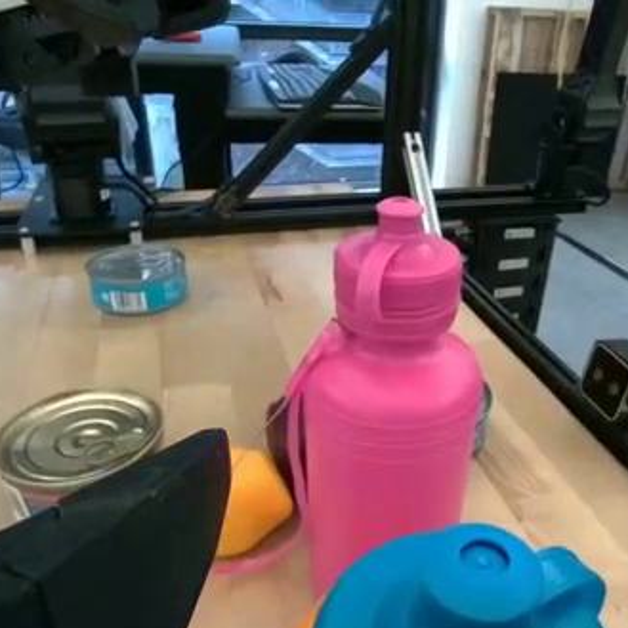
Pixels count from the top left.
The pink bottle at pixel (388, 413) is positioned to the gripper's left.
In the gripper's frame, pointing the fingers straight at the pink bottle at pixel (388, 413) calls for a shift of 1.1cm to the left and 4.4cm down.
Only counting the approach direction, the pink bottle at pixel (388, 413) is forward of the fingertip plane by 10.8cm.
